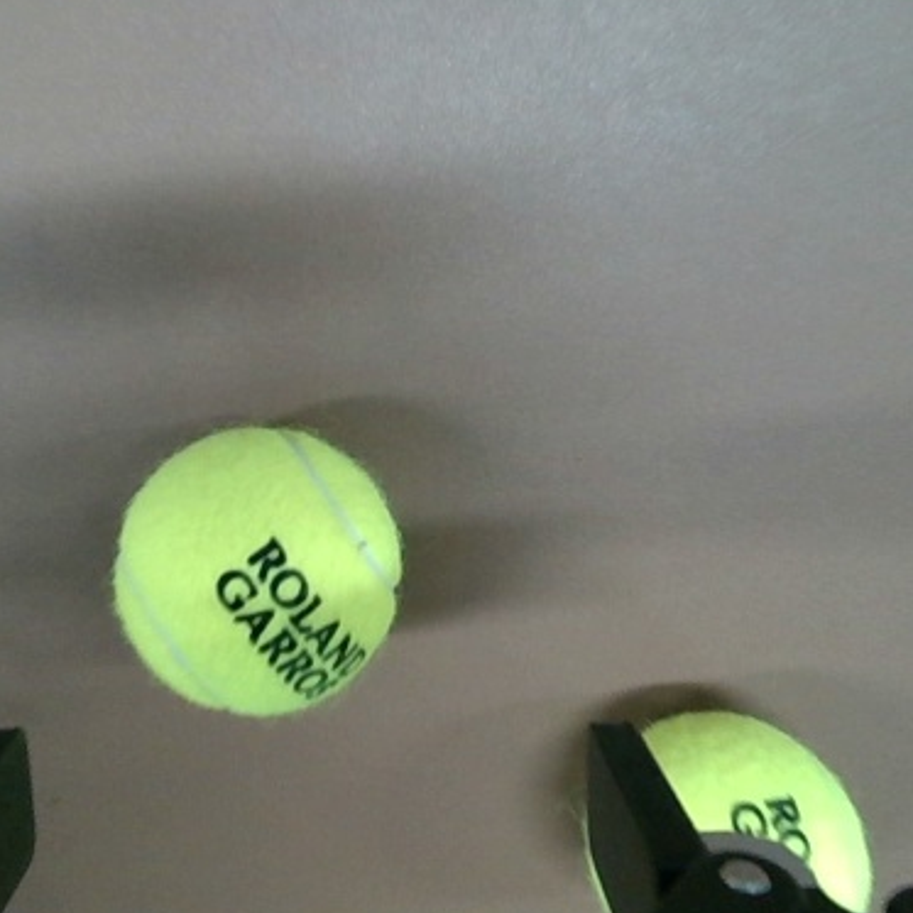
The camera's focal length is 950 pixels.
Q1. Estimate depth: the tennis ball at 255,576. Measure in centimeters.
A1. About 20.5 centimeters

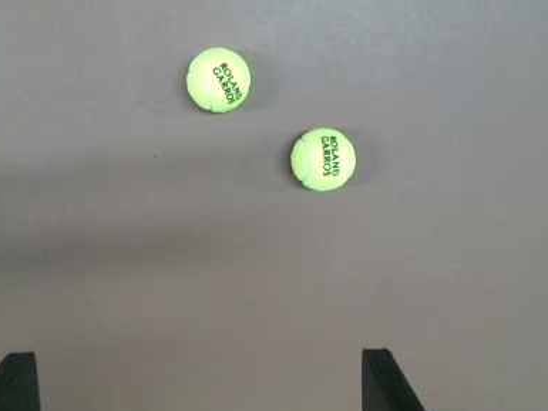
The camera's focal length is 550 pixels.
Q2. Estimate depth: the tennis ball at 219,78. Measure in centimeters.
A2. About 56.9 centimeters

